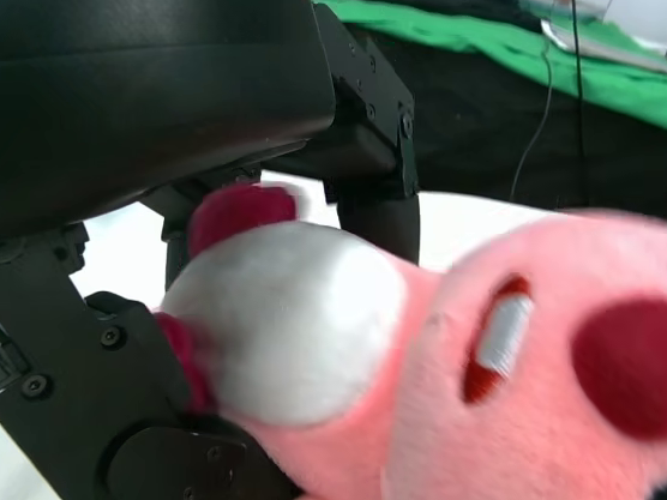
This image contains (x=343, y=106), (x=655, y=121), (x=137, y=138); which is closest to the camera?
(x=137, y=138)

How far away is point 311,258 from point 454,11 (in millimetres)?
919

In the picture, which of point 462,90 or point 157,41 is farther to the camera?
point 462,90

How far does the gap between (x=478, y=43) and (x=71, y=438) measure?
0.707 meters

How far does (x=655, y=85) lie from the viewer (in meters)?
0.673

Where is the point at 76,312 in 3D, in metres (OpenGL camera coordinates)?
(-0.041, -0.010, -0.076)

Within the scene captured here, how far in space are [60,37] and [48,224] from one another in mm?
24

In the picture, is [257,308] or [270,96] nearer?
[270,96]

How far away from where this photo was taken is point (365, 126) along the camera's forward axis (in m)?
0.131

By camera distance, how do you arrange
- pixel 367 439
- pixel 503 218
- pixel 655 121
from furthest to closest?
1. pixel 655 121
2. pixel 503 218
3. pixel 367 439

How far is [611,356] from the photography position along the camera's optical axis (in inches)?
2.64

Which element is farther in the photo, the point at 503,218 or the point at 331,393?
the point at 503,218

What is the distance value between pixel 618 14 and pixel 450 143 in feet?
3.821

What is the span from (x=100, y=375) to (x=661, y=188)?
2.865ft

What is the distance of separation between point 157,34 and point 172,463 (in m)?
0.071

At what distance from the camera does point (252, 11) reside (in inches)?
2.95

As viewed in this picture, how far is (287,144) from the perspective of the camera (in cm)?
8.6

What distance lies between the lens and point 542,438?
0.070m

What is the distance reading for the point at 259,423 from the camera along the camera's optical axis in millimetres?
96

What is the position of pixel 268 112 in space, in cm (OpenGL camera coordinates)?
(-1.1, 2.2, -7.8)

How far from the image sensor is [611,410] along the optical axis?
67 millimetres

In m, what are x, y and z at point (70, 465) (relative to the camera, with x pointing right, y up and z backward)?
(-0.043, -0.035, -0.078)

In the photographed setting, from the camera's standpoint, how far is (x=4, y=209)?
2.30 inches
